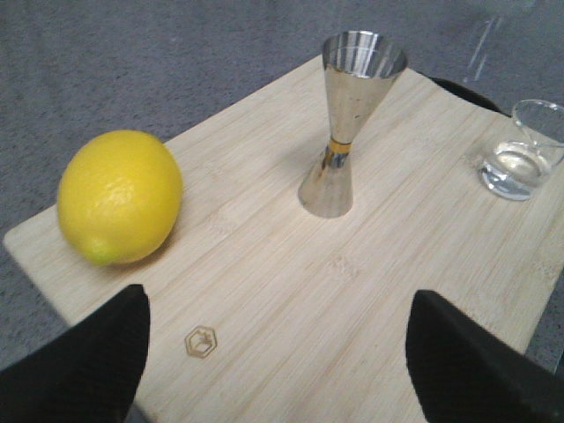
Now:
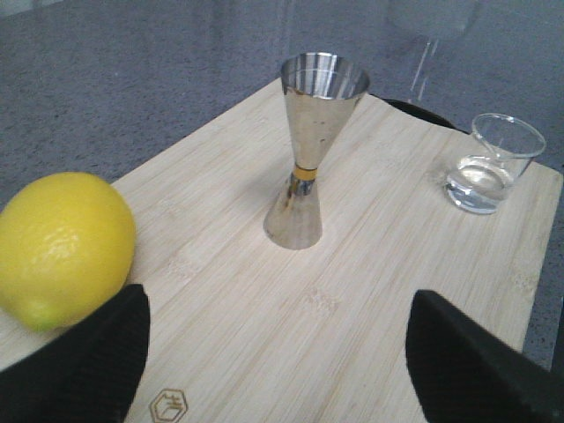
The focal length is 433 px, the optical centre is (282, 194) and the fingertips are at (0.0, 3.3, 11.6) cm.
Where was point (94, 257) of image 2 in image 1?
[146, 206]
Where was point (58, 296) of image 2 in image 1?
[115, 236]
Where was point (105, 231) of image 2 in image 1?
[156, 185]
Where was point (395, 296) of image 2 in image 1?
[415, 270]
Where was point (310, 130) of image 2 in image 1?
[346, 106]
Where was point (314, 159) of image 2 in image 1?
[348, 134]
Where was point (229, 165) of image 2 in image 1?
[271, 134]
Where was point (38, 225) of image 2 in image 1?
[100, 174]
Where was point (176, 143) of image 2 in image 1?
[224, 109]
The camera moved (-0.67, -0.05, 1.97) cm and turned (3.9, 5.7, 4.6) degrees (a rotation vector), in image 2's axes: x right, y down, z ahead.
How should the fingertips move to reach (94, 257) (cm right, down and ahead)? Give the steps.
Match in image 1: (146, 206)
Lens distortion: small
With the camera's turn undone = (146, 206) rotated by (-3.9, -5.7, -4.6) degrees = (99, 250)
Parallax in y = 250 - 257 = -7 px, too small to triangulate
Depth ≈ 20.4 cm
Right of the camera = (x - centre x) · depth / focal length = (94 - 282) · 20.4 / 433 = -8.9 cm
Down from the camera = (y - centre y) · depth / focal length = (257 - 194) · 20.4 / 433 = 3.0 cm
From the fingertips = (right, down, depth) - fingertips = (-8.9, 3.0, 20.4) - (0.0, 3.3, 11.6) = (-8.9, -0.3, 8.8) cm
Between the fingers? no
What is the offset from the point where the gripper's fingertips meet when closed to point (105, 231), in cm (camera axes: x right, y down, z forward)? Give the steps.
Match in image 1: (156, 185)
Lens distortion: small
With the camera's turn undone = (156, 185) rotated by (-3.9, -5.7, -4.6) degrees = (108, 227)
Parallax in y = 227 - 231 = -4 px, too small to triangulate
Depth ≈ 21.2 cm
Right of the camera = (x - centre x) · depth / focal length = (105 - 282) · 21.2 / 433 = -8.7 cm
Down from the camera = (y - centre y) · depth / focal length = (231 - 194) · 21.2 / 433 = 1.8 cm
From the fingertips = (right, down, depth) - fingertips = (-8.7, 1.8, 21.2) - (0.0, 3.3, 11.6) = (-8.7, -1.5, 9.6) cm
Between the fingers? no
